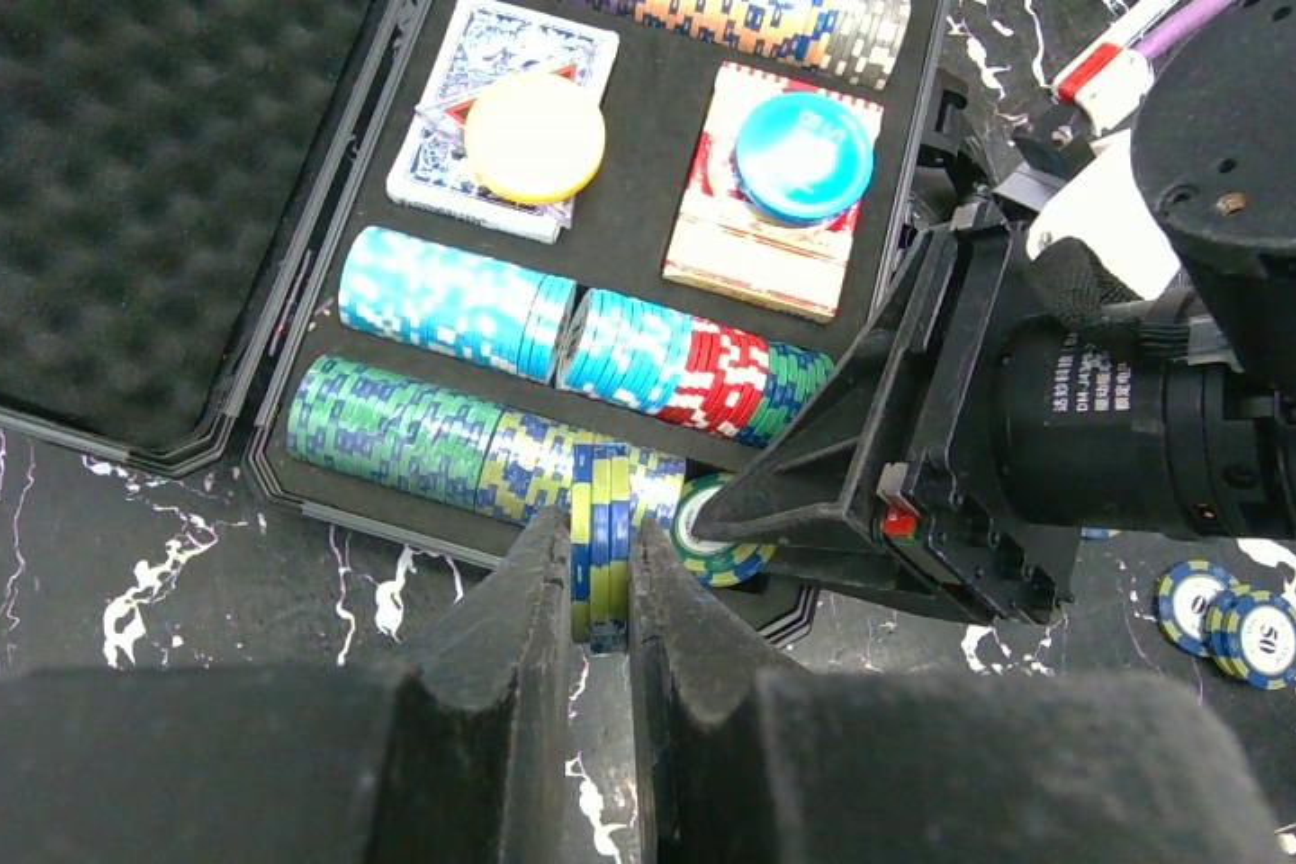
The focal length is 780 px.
Hey, how wide's the blue button? Answer: 0.049 m
What's the camera depth reading for the blue button? Answer: 0.276 m
